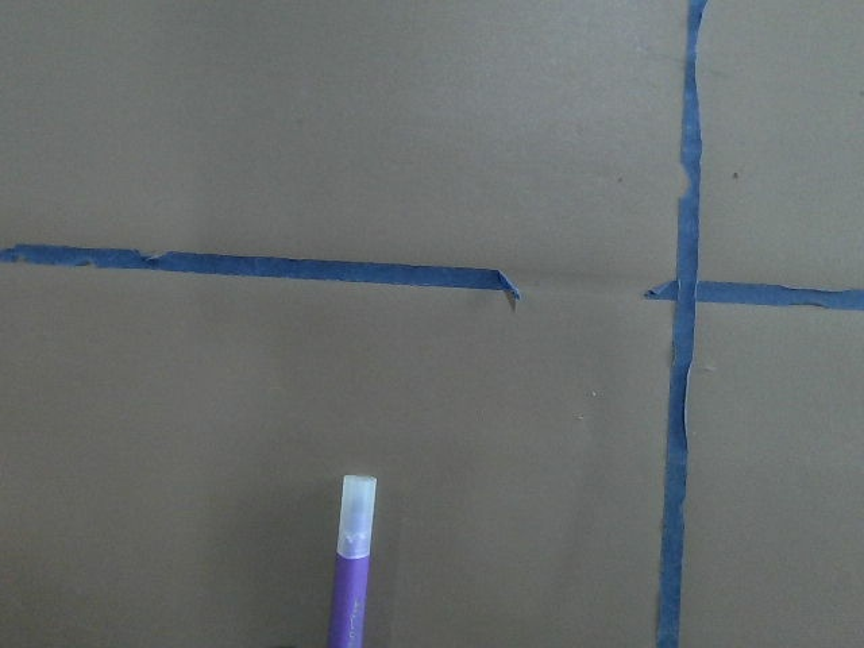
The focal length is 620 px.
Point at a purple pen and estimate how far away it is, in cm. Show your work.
Pixel: (358, 486)
Edges: (336, 560), (368, 563)
Span in pixels = √((368 - 336)² + (563 - 560)²) = 32 px
Actual span ≈ 1.5 cm
Distance = focal length × actual span / span in pixels = 620 × 1.5 / 32 = 29.1 cm
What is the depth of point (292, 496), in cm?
30.7
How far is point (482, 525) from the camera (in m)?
0.30
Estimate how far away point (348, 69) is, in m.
0.32
